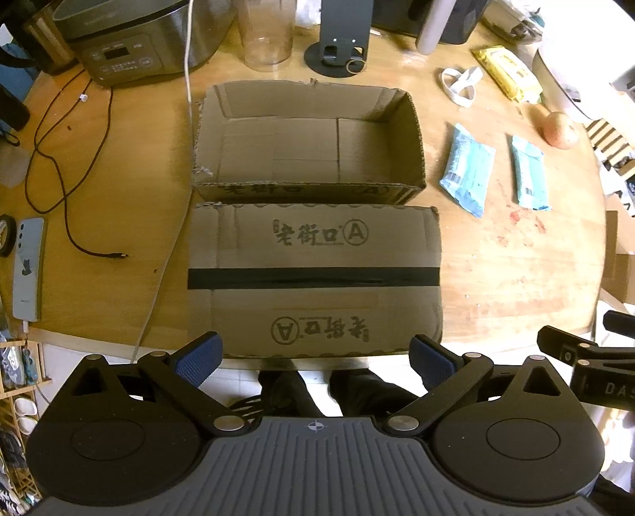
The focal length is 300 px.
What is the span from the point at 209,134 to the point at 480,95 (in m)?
0.445

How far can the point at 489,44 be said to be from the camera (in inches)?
16.60

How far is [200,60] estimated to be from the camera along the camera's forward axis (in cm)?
30.7

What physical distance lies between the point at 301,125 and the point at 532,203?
362 mm

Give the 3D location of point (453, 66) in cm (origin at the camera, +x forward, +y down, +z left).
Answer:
(39.5, -35.9, -24.6)

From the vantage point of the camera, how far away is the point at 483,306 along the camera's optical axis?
13.57 inches

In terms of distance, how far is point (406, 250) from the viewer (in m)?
0.252

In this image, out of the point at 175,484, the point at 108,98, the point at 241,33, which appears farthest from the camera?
the point at 108,98

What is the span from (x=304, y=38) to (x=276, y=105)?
0.185 metres

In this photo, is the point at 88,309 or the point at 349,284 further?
the point at 88,309

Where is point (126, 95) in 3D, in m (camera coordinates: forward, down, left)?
(0.335, -0.270, 0.297)

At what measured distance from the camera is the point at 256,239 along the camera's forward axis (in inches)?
9.51

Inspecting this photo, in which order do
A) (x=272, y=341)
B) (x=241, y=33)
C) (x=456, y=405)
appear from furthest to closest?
(x=241, y=33) > (x=272, y=341) > (x=456, y=405)

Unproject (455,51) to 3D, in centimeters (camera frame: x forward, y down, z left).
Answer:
(40.3, -41.1, -26.6)

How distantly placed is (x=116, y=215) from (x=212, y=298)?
0.696 ft

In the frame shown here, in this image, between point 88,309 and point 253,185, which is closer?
point 253,185

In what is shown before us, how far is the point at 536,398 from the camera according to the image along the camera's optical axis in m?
0.057

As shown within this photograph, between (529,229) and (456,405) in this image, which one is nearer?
(456,405)

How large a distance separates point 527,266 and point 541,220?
0.090 m

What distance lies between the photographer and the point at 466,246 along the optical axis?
35.2 centimetres

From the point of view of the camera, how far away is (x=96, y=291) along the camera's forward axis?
301mm

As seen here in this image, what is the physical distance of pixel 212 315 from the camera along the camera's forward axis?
23.0 centimetres

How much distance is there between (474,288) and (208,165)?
1.169ft
